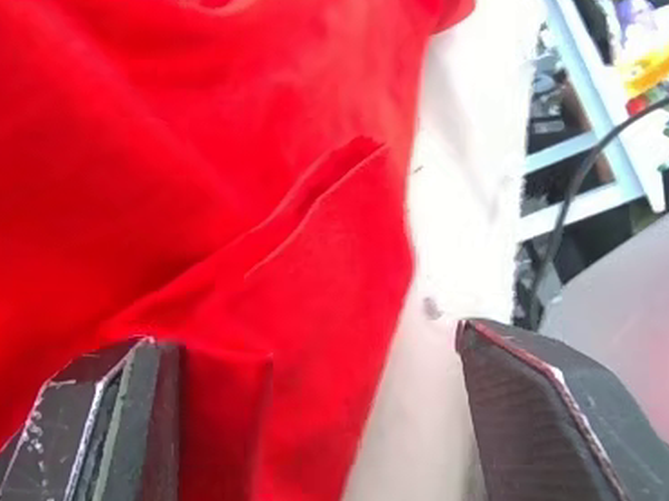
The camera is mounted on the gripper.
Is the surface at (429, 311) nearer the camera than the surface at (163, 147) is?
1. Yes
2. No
2
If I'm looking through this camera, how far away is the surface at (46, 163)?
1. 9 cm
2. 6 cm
1
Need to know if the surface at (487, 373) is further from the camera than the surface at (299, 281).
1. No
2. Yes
1
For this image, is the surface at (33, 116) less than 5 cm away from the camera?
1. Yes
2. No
2
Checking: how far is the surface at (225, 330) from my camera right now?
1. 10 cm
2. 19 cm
1
